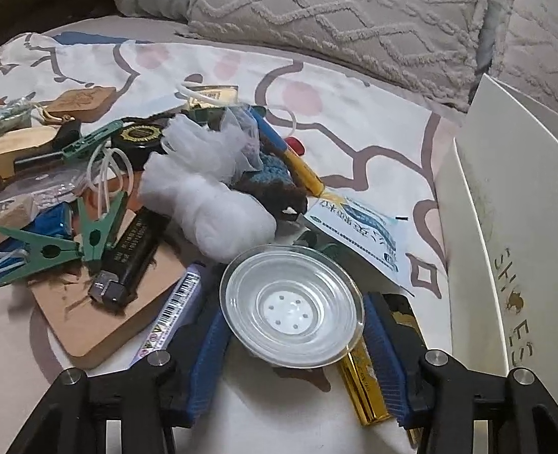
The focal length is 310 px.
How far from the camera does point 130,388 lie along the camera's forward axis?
65 millimetres

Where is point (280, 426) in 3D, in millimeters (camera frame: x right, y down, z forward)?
(-1, 82, 110)

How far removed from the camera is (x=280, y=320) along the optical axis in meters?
0.104

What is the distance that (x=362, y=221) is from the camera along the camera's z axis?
0.182 meters

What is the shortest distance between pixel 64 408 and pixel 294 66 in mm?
352

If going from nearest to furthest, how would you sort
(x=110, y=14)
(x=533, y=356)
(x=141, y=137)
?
(x=533, y=356), (x=141, y=137), (x=110, y=14)

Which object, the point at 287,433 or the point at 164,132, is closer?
the point at 287,433

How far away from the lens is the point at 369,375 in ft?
0.407

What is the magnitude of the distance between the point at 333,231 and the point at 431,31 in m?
0.597

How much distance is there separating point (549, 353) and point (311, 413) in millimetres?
99

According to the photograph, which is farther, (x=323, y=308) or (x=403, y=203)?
(x=403, y=203)

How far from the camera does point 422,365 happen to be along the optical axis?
0.237ft

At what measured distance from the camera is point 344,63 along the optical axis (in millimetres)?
575

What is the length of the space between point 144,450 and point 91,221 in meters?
0.126

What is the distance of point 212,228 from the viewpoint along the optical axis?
4.94 inches

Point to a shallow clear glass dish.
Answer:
(292, 308)

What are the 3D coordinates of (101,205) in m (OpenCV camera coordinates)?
(-0.099, -0.011, 0.153)

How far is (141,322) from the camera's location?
12.7cm
